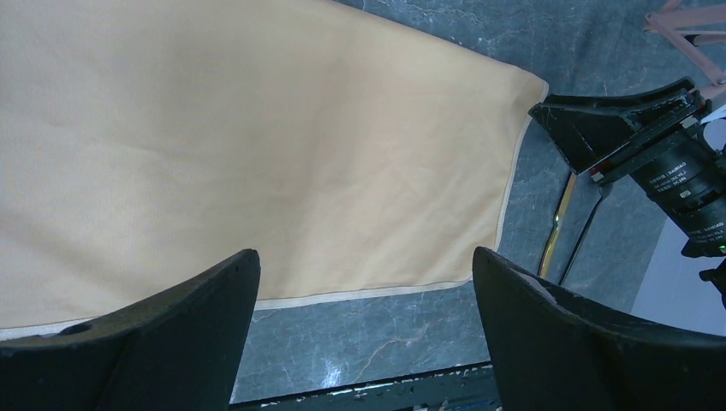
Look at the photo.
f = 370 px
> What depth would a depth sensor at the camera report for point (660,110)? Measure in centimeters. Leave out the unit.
30.1
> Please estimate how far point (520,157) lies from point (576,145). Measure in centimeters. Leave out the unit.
8.9
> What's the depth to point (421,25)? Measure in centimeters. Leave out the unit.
31.7
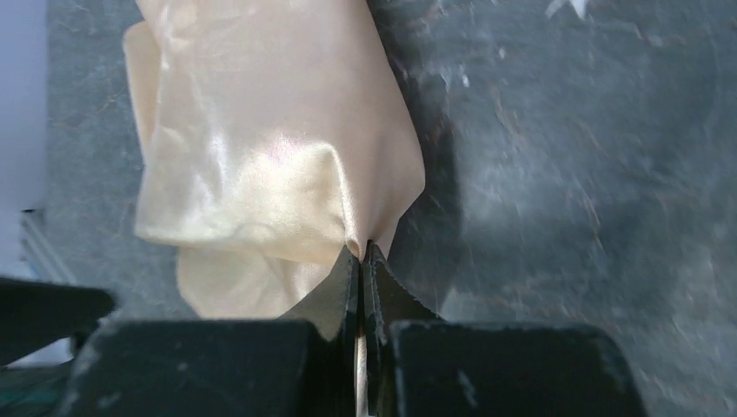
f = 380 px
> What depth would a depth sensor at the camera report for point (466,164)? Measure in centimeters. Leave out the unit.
14.7
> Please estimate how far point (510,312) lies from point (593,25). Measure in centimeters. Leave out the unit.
10.2
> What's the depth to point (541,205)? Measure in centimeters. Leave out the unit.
13.3
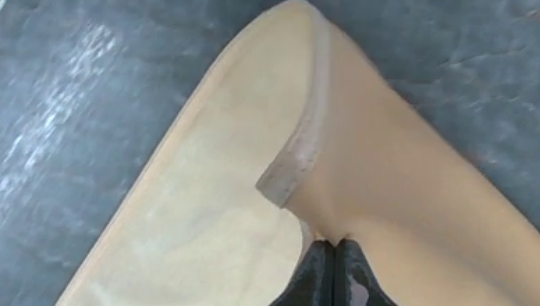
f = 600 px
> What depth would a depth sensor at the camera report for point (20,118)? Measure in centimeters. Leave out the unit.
29.3
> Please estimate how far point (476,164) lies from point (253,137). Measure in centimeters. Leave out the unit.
13.6
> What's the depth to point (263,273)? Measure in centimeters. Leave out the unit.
29.2
